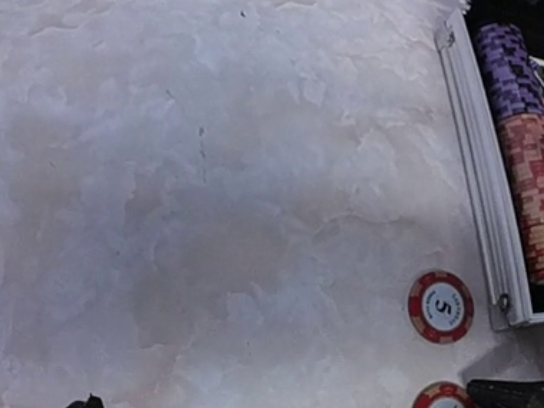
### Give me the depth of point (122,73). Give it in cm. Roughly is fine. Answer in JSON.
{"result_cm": 26}

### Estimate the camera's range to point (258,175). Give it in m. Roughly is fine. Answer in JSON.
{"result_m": 0.26}

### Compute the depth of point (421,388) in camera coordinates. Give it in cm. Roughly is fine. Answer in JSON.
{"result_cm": 24}

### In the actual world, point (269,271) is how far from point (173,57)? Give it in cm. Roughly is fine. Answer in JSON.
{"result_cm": 13}

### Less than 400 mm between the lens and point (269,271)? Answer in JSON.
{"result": true}

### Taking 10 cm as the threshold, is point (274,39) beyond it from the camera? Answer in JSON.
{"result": true}

